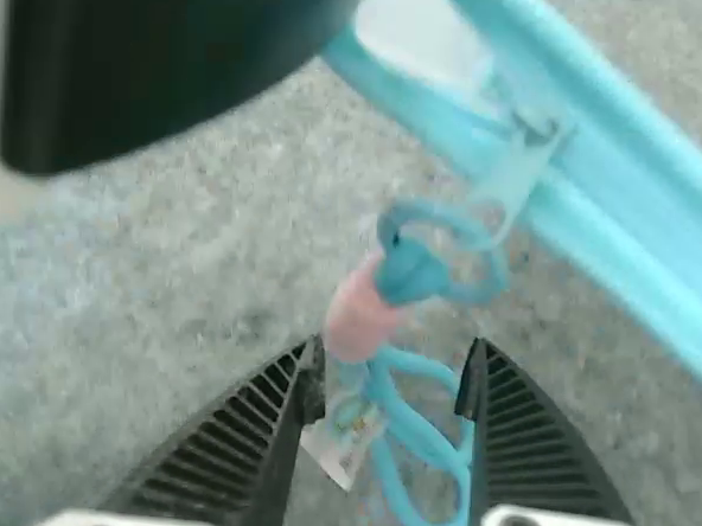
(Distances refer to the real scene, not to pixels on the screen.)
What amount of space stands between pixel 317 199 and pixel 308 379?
0.470 ft

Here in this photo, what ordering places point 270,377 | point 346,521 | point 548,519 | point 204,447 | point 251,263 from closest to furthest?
point 548,519, point 204,447, point 270,377, point 346,521, point 251,263

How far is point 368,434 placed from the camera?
0.196 m

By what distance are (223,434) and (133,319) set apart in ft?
0.439

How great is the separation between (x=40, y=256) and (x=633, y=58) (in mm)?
340

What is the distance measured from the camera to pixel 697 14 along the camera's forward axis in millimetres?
355

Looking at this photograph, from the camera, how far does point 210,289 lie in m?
0.223

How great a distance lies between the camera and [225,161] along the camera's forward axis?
257 mm

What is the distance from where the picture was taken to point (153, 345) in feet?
0.687

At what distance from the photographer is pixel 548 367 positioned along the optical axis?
0.217 meters

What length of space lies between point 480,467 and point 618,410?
5.98 inches

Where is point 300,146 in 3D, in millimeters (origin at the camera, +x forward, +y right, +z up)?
(266, -25, 58)

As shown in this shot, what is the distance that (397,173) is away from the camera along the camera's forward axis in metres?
0.262

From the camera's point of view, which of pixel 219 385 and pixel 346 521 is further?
pixel 219 385

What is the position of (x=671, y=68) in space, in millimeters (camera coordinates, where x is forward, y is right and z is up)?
(324, 197, 120)

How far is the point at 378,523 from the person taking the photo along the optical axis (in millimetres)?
184

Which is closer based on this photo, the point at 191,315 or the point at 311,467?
the point at 311,467

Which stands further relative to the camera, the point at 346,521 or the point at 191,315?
the point at 191,315

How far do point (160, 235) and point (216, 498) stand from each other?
17.0cm

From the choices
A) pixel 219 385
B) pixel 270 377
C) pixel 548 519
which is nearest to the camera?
pixel 548 519

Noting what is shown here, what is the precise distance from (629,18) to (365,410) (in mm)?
314

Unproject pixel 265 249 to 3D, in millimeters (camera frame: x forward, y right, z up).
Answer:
(235, -38, 6)

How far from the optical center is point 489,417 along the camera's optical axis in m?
0.101
